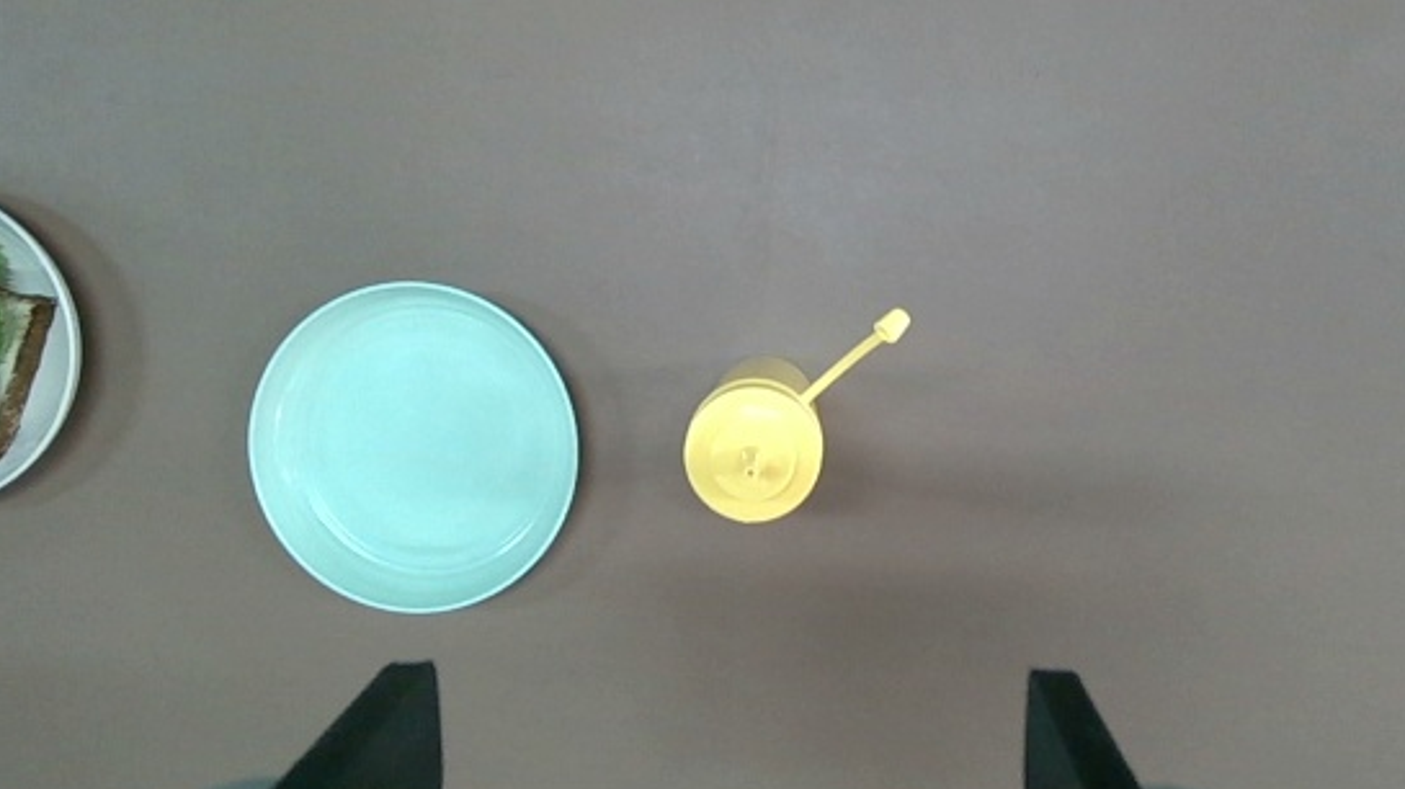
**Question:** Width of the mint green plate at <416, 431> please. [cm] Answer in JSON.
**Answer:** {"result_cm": 19.6}

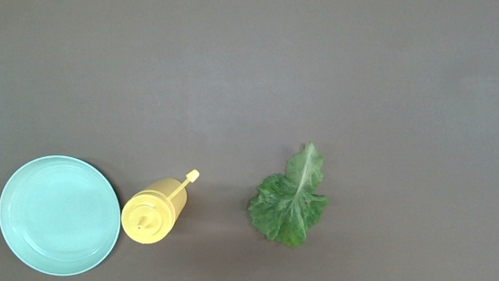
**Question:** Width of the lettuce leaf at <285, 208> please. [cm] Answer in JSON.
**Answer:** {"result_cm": 14.3}

